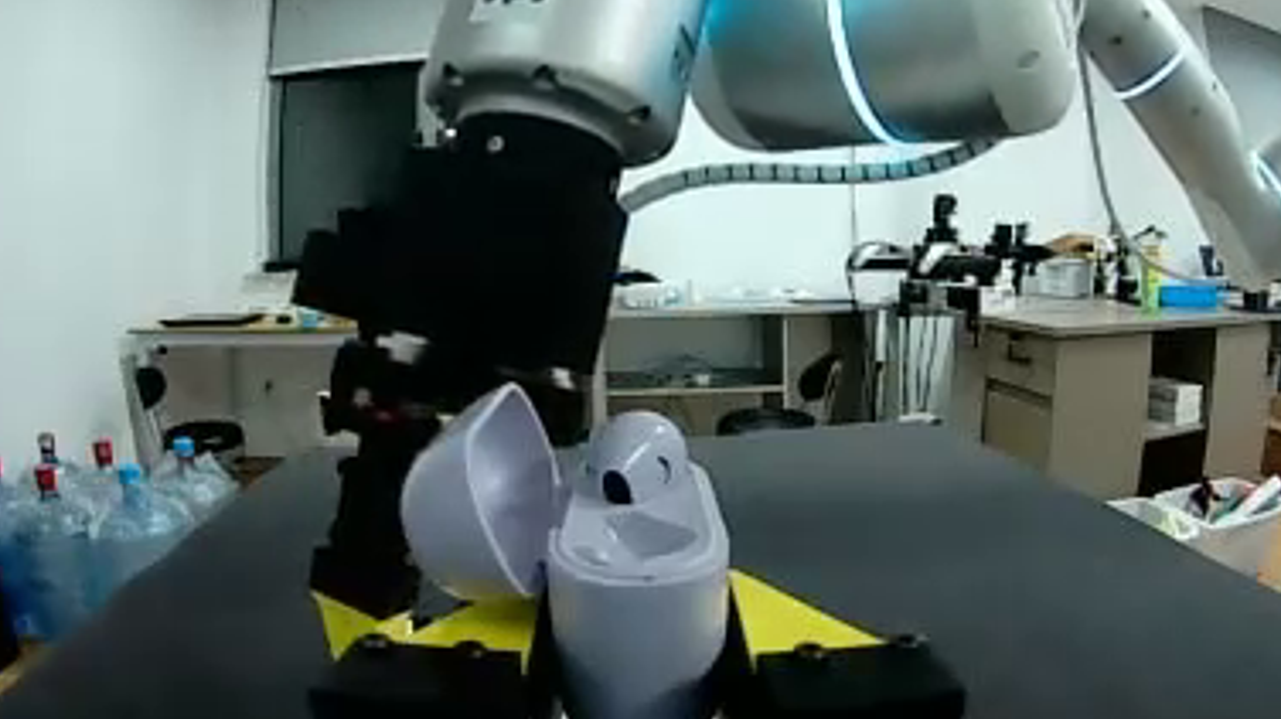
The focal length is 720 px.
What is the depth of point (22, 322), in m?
1.60
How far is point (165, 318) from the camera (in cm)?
244.0
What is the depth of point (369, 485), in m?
0.19
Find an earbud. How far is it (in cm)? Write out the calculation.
Location: (638, 454)
Edge pixels: (587, 458), (686, 458)
Apparent size = 686 - 587 = 99 px
Physical size ≈ 1.6 cm
Distance = focal length * physical size / apparent size = 720 * 1.6 / 99 = 11.6 cm
